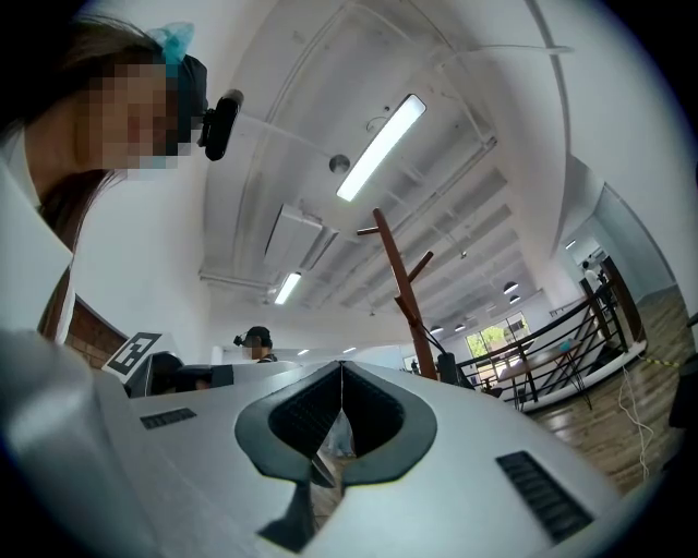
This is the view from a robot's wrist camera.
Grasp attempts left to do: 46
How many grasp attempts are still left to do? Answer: There are 46 grasp attempts left to do.
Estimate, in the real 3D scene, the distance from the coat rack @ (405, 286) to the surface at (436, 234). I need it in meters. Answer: Straight line: 3.28 metres.
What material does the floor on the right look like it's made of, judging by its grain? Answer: Wood
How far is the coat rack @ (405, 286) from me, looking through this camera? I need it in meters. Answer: 0.38 metres.
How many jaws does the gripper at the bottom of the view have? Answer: Two jaws
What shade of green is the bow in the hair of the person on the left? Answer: Blue
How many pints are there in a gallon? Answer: Eight pints
